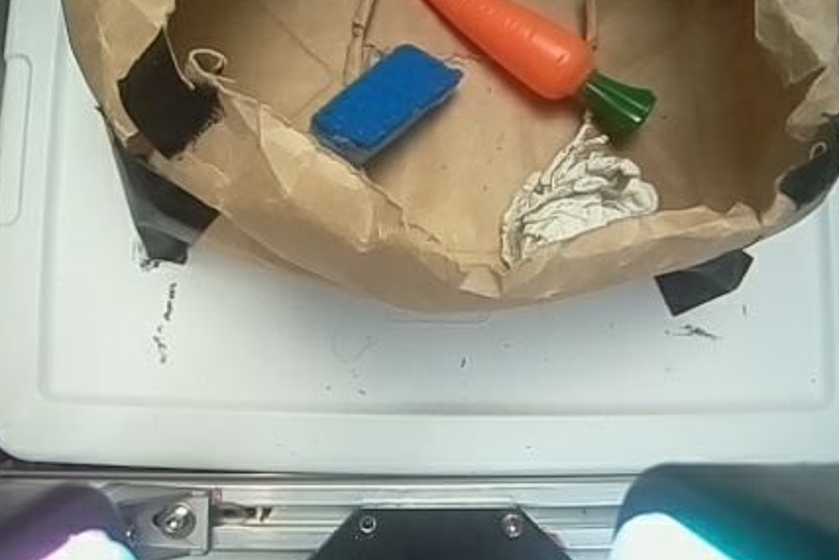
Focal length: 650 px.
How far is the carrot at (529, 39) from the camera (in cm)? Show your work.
True span ~ 2.5 cm
Endpoints: (507, 69), (545, 19)
Span in pixels = sqrt((545 - 507)**2 + (69 - 19)**2) = 63 px
Distance from the camera = focal length * true span / span in pixels = 650 * 2.5 / 63 = 25.8 cm
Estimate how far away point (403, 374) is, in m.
0.284
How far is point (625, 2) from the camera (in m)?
0.286
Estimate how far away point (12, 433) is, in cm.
28.9
